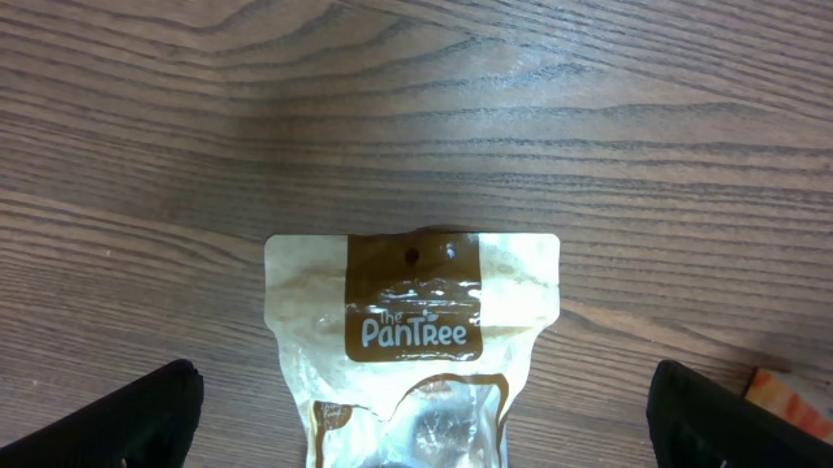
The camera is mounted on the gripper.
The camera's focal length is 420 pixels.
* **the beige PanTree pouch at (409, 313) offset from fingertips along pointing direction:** 0.10 m
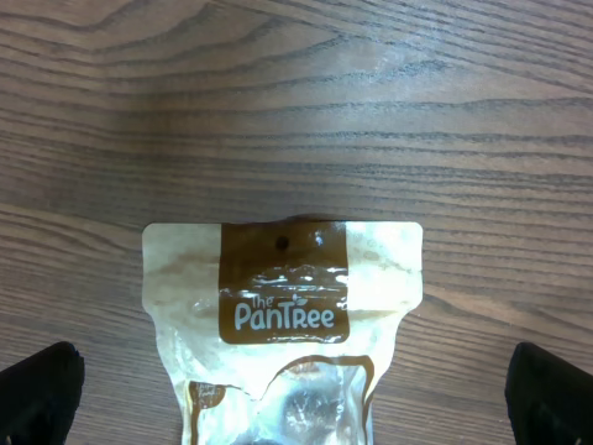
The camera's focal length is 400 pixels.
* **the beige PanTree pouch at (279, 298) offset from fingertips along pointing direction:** 0.10 m
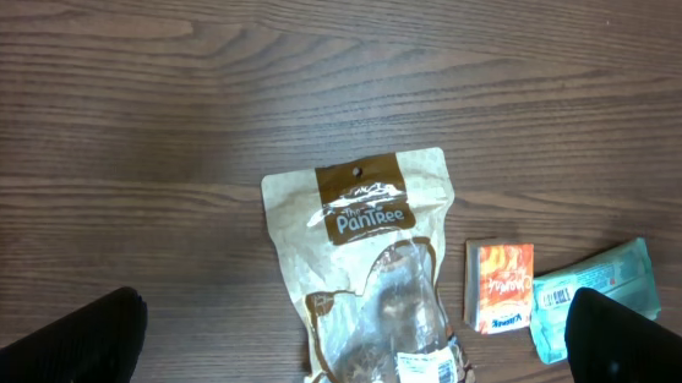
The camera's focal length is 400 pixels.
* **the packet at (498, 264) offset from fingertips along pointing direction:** 0.19 m
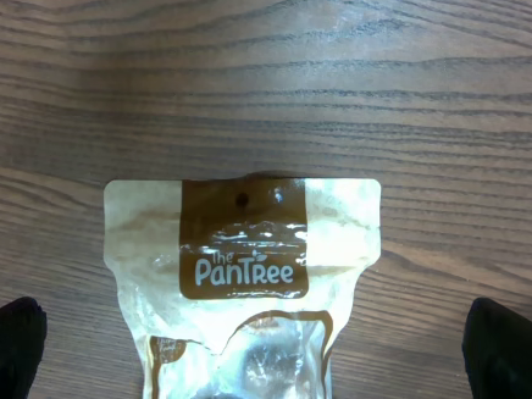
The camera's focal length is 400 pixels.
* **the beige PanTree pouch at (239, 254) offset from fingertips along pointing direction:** 0.10 m
